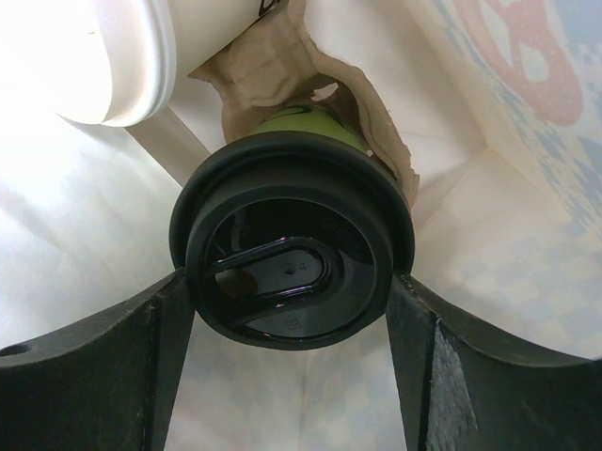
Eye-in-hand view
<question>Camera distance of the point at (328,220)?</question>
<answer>0.131 m</answer>
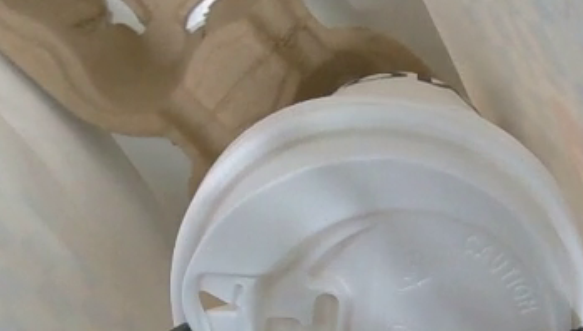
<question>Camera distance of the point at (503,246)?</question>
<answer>0.128 m</answer>
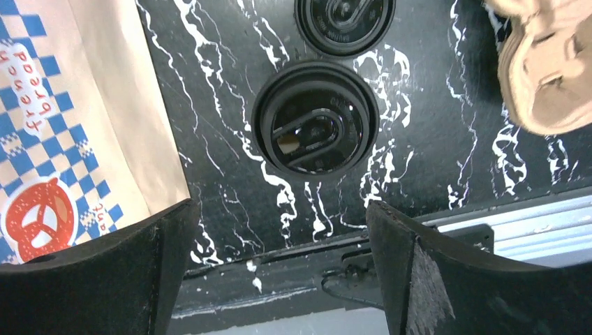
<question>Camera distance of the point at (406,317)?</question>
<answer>0.099 m</answer>
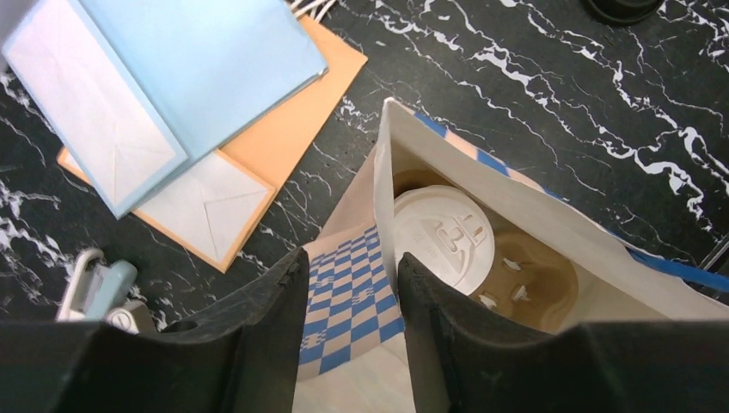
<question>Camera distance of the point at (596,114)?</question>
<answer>0.382 m</answer>
